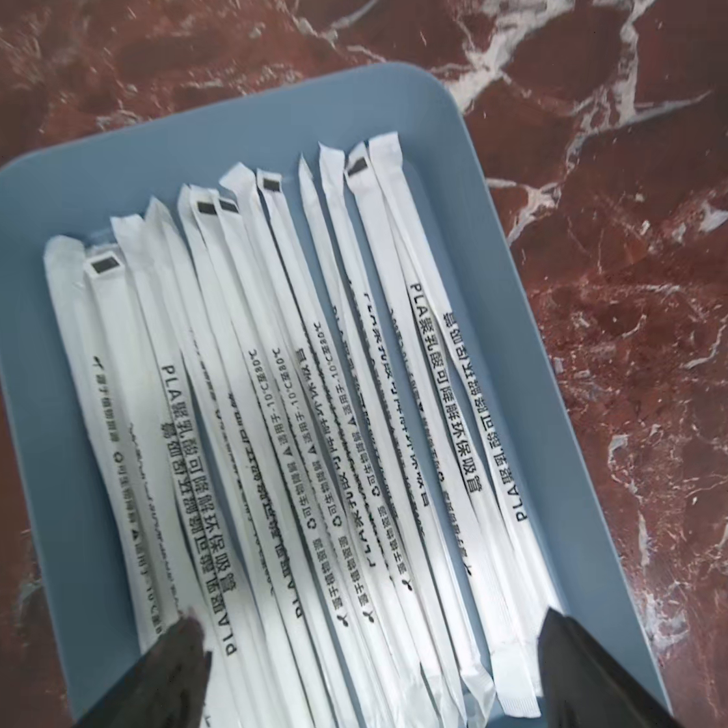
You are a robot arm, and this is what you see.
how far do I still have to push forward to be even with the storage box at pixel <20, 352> 3 inches
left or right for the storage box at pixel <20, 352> left
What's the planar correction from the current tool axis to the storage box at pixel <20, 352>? left: 5 inches, then up: 1 inch
